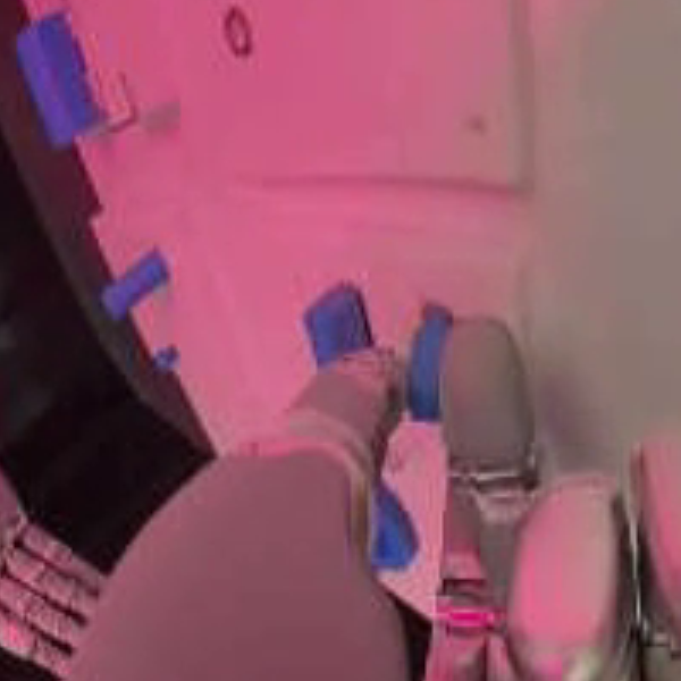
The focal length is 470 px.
### Depth estimate for the surface at <335, 253>, please. Give it in m. Number only.
0.156

### Which is farther out, the surface at <410, 338> or the surface at <618, 110>?
surface at <410, 338>

### quick q: the surface at <485, 11> under 0.15 m from the cam?
yep

### Straight-line distance, the surface at <529, 35> to the surface at <410, 338>? Give it in m. Number only.
0.080

